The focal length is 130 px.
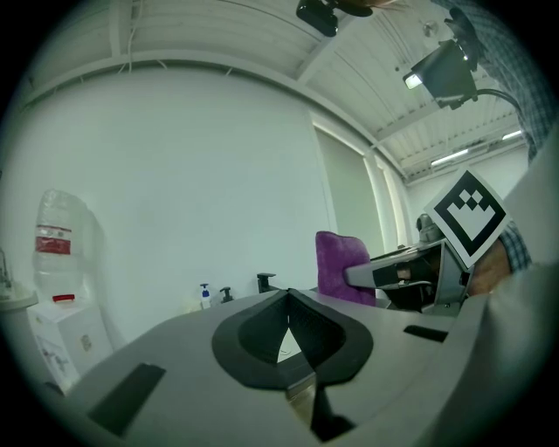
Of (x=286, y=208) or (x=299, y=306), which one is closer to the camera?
(x=299, y=306)

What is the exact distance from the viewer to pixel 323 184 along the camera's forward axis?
104.6 cm

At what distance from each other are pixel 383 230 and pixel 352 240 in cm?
210.3

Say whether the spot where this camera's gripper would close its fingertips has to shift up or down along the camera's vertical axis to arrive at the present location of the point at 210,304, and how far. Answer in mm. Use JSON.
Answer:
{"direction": "down", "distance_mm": 313}

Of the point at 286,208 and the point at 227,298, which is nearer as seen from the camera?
the point at 227,298

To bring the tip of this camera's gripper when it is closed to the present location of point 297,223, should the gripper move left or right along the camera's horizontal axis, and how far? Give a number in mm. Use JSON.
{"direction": "right", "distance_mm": 99}

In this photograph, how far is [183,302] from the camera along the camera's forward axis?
0.491 m

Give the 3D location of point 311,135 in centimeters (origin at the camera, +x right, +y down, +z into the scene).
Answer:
(28.3, -82.6, 109.1)

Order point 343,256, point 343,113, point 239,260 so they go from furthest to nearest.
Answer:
point 343,113
point 239,260
point 343,256

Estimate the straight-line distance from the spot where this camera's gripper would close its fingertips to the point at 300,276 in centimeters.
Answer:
77.6

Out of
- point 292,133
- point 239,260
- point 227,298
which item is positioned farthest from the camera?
point 292,133

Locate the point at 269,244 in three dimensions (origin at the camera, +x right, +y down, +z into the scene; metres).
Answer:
(-0.068, 0.125, 0.752)

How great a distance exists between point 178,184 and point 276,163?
0.613 metres

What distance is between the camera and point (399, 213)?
2.018 meters

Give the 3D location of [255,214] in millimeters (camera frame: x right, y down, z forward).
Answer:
(-146, -52, 740)

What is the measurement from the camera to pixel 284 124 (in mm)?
957

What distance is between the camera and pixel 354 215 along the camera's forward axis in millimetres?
1374

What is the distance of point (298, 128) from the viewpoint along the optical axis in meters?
1.024

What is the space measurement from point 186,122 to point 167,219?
62.8 centimetres

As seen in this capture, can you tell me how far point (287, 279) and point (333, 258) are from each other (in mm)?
662

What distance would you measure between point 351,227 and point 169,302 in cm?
158.2

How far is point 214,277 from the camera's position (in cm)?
58.8

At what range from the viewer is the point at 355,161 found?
162.0 cm

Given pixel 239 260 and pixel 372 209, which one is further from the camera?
pixel 372 209

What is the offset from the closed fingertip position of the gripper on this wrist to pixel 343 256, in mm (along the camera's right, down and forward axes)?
(84, -5, 70)

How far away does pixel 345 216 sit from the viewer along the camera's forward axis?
4.226 feet

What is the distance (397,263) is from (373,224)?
1877mm
